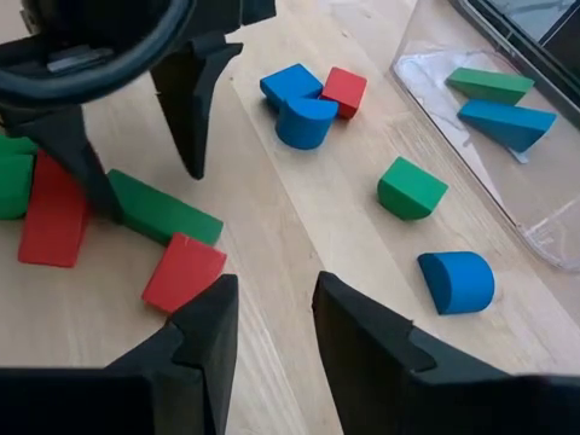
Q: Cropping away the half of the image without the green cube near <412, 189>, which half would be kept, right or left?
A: right
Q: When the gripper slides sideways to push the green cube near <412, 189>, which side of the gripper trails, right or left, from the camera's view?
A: left
